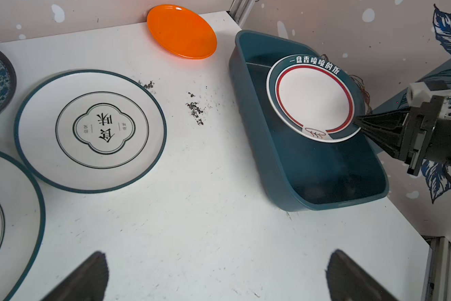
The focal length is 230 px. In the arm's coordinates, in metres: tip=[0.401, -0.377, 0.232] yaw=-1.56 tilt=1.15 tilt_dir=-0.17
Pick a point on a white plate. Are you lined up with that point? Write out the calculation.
White plate: at (89, 132)
Going straight down, the gripper lands at: (139, 296)
Error right in the picture ≈ -0.102 m
Error up in the picture ≈ 0.175 m
Picture right, in the arm's axes = (cos(yaw), sin(yaw)) = (cos(-1.56), sin(-1.56)) = (0.011, -1.000)
Picture up, in the arm's axes = (-sin(yaw), cos(yaw)) = (1.000, 0.011)
Move = error right × picture right + error up × picture up = -0.102 × (0.011, -1.000) + 0.175 × (1.000, 0.011) = (0.174, 0.104) m
Goal = tip + move = (0.401, -0.377) + (0.174, 0.104) = (0.575, -0.273) m
Distance to move = √(0.174² + 0.104²) = 0.203 m
Lined up (within 0.02 m)? 0.203 ≥ 0.02, so no
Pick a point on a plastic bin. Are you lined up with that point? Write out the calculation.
Plastic bin: at (314, 175)
Going straight down, the gripper lands at: (139, 296)
Error right in the picture ≈ 0.296 m
Error up in the picture ≈ 0.187 m
Picture right, in the arm's axes = (cos(yaw), sin(yaw)) = (cos(-1.56), sin(-1.56)) = (0.011, -1.000)
Picture up, in the arm's axes = (-sin(yaw), cos(yaw)) = (1.000, 0.011)
Move = error right × picture right + error up × picture up = 0.296 × (0.011, -1.000) + 0.187 × (1.000, 0.011) = (0.190, -0.294) m
Goal = tip + move = (0.401, -0.377) + (0.190, -0.294) = (0.591, -0.671) m
Distance to move = √(0.190² + (-0.294)²) = 0.350 m
Lined up (within 0.02 m)? 0.350 ≥ 0.02, so no
